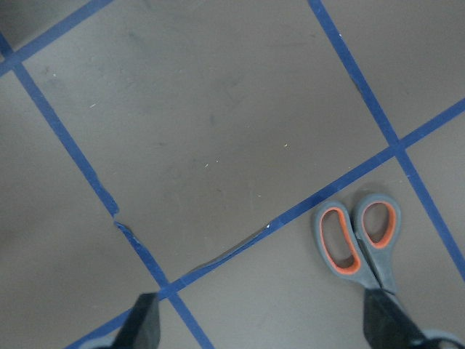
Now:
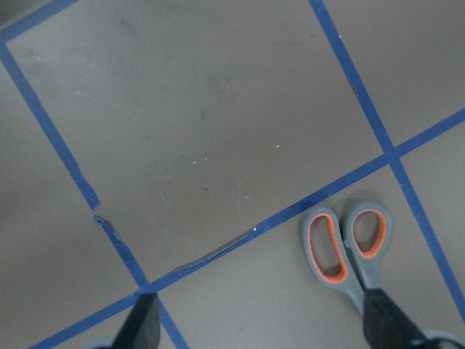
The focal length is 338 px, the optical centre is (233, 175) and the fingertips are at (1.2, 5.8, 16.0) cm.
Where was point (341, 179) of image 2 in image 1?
[349, 174]
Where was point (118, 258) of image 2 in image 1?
[139, 261]
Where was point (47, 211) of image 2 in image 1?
[69, 220]
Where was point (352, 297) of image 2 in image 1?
[365, 286]
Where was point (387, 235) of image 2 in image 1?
[397, 225]
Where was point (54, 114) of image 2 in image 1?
[72, 127]
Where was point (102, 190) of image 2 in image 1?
[120, 197]
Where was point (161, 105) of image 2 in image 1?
[172, 113]
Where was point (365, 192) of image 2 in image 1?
[373, 184]
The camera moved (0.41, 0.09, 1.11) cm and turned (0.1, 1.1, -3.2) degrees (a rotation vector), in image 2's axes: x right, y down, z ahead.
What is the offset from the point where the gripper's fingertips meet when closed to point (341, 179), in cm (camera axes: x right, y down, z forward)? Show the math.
Match in image 1: (349, 174)
Lens distortion: small
Corrected for the turn = (349, 174) rotated by (-0.1, -1.1, 3.2) degrees = (342, 181)
Shift in y = 181 - 179 = 2 px, too small to triangulate
Depth: about 28.6 cm
Right of the camera = (x - centre x) * depth / focal length = (341 - 233) * 28.6 / 338 = 9.1 cm
Down from the camera = (y - centre y) * depth / focal length = (179 - 175) * 28.6 / 338 = 0.3 cm
Offset = (right, down, depth) - fingertips = (9.1, 0.3, 28.6) - (1.2, 5.8, 16.0) = (7.9, -5.5, 12.6) cm
Between the fingers? no
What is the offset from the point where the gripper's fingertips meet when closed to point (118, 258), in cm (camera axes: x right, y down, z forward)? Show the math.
Match in image 1: (139, 261)
Lens distortion: small
Corrected for the turn = (139, 261) rotated by (-0.1, -1.1, 3.2) degrees = (127, 257)
Shift in x = 127 - 118 = 9 px, too small to triangulate
Depth: about 28.6 cm
Right of the camera = (x - centre x) * depth / focal length = (118 - 233) * 28.6 / 338 = -9.7 cm
Down from the camera = (y - centre y) * depth / focal length = (258 - 175) * 28.6 / 338 = 7.0 cm
Offset = (right, down, depth) - fingertips = (-9.7, 7.0, 28.6) - (1.2, 5.8, 16.0) = (-10.9, 1.2, 12.6) cm
Between the fingers? no
